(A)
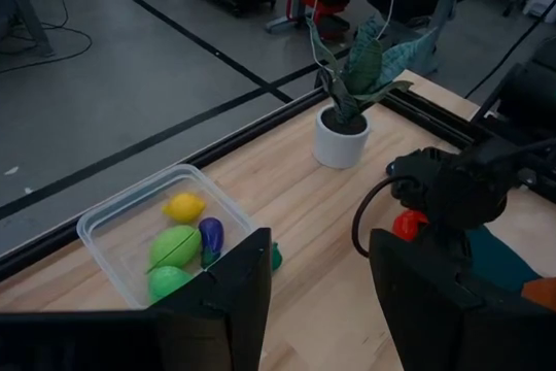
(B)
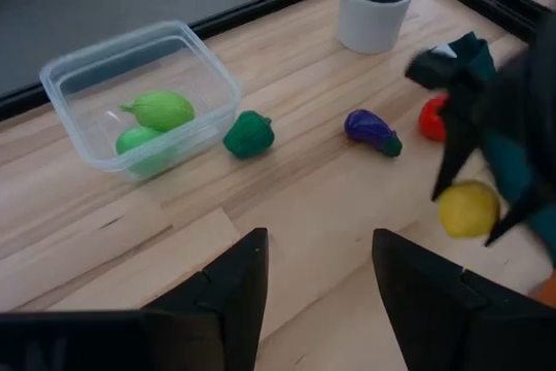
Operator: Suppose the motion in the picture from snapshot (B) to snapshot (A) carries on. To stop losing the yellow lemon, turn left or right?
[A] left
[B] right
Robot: A
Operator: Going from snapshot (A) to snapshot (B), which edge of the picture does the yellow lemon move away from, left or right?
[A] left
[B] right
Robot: A
